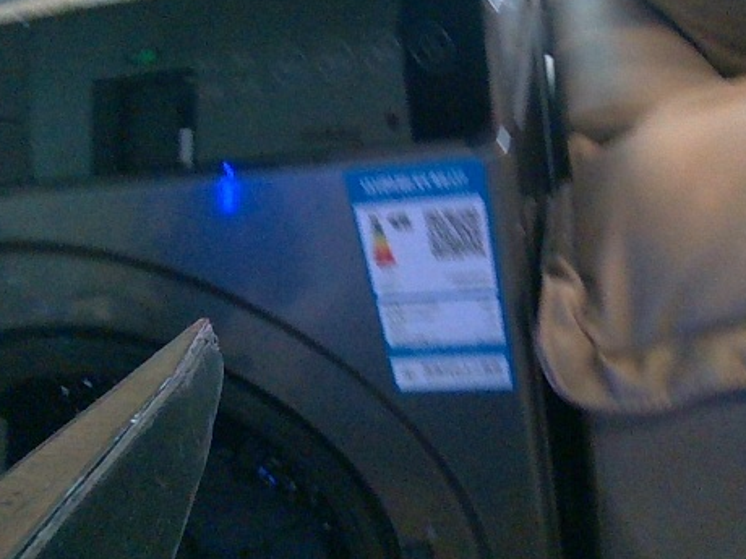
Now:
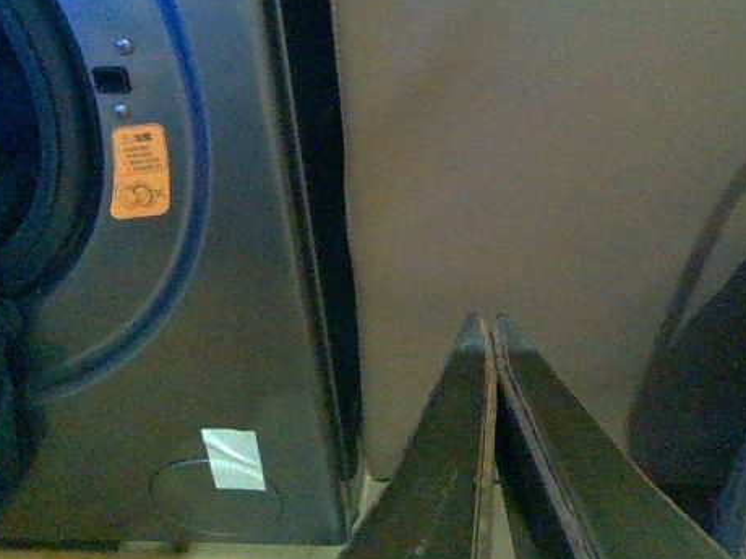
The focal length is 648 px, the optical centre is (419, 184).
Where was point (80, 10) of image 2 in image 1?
[399, 516]
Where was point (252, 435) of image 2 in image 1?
out of view
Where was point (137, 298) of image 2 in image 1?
out of view
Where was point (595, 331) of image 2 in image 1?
out of view
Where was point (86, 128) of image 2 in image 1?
out of view
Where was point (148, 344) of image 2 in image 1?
out of view
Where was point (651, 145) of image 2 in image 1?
out of view
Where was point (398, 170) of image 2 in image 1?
out of view
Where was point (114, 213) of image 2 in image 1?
out of view
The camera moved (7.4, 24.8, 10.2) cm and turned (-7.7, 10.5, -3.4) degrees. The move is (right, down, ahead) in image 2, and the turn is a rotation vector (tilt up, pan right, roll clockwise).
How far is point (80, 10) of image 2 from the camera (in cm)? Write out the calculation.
Same point in image 1: (399, 516)
Lens distortion: small
With the camera's turn undone = (399, 516) rotated by (7.7, -10.5, 3.4) degrees = (266, 414)
Parallax in y = 414 - 10 = 404 px
Pixels from centre = 414 - 184 = 230 px
Depth = (focal length * move down - pixels from centre * move ahead) / parallax = (648 * 24.8 - 230 * 10.2) / 404 = (16070.4 - 2346) / 404 = 13724.4 / 404 = 34.0 cm
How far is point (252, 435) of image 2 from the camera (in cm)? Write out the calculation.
Same point in image 1: out of view, so can't triangulate
Estimated depth ≈ 49.4 cm
